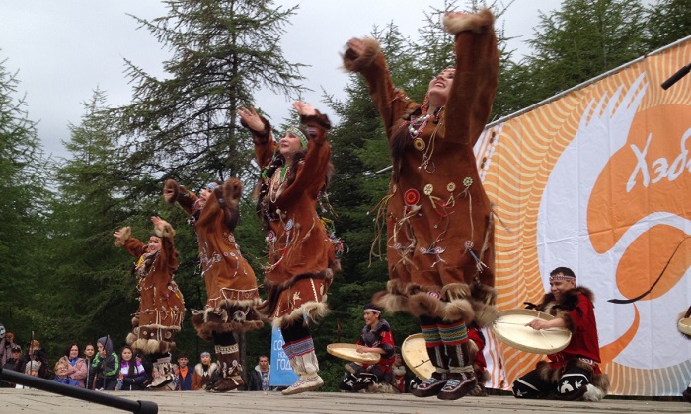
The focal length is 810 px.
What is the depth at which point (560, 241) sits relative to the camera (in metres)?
7.99

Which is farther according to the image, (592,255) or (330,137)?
(330,137)

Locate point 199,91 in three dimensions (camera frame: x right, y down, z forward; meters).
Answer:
(-3.35, -2.67, 18.56)

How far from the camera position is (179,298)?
31.8ft

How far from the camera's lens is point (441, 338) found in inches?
189

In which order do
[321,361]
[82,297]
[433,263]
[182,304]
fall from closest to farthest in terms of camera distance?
[433,263], [182,304], [321,361], [82,297]

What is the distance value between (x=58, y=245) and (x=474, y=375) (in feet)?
62.8

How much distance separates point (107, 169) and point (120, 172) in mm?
351

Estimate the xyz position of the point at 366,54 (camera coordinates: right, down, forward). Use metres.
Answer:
(0.13, -0.95, 5.04)

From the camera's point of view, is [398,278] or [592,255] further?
[592,255]

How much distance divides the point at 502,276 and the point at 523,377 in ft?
5.64

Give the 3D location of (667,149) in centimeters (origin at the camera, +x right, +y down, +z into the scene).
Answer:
(272, -49, 681)

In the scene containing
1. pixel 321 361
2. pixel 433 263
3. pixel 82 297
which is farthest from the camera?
pixel 82 297

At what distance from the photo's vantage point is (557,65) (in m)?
13.1

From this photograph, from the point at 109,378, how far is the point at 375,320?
5645mm

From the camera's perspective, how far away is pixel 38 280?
23391 mm

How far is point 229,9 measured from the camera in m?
19.1

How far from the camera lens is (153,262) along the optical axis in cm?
944

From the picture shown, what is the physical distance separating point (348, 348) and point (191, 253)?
10.1 m

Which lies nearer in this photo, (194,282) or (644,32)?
(644,32)

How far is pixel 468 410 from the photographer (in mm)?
4141

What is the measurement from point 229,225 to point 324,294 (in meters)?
1.90

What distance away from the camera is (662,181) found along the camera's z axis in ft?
22.5
